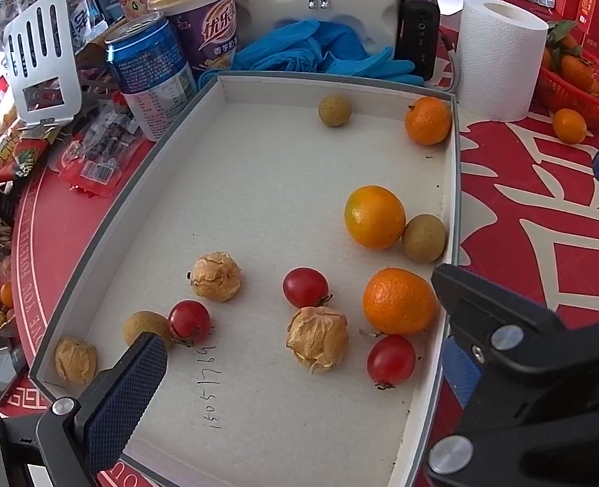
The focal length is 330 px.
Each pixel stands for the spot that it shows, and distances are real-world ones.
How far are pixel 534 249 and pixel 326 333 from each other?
15.6 centimetres

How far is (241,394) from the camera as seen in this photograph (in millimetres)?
159

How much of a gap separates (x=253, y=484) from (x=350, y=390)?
71 millimetres

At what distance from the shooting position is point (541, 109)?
0.26 m

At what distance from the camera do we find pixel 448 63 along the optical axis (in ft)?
1.02

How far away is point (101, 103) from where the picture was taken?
285 millimetres

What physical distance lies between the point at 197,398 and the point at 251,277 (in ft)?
0.26

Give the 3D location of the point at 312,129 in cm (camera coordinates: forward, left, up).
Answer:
(26.0, -1.1, 9.4)

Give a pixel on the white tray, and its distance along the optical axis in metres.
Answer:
(258, 481), 0.133 metres

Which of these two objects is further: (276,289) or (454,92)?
(454,92)

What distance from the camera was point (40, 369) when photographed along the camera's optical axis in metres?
0.15

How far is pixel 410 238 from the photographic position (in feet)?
0.58

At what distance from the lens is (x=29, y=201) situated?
0.917ft

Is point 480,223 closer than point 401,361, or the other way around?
point 401,361

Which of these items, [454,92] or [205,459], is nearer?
[205,459]

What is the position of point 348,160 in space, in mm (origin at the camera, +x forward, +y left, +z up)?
(237, -36, 61)

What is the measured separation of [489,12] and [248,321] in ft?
0.95

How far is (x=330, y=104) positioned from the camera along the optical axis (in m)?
0.25
